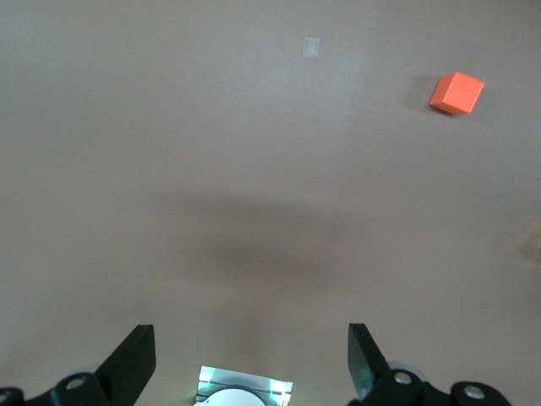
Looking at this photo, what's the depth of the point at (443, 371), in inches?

The camera is 26 inches from the point at (443, 371).

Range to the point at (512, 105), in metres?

It's roughly 0.54 metres from the lens.

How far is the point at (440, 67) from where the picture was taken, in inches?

It's 21 inches away.

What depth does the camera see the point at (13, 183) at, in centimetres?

About 60 centimetres.

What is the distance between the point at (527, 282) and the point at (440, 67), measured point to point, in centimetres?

Best guess: 44 centimetres.

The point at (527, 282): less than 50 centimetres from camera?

no

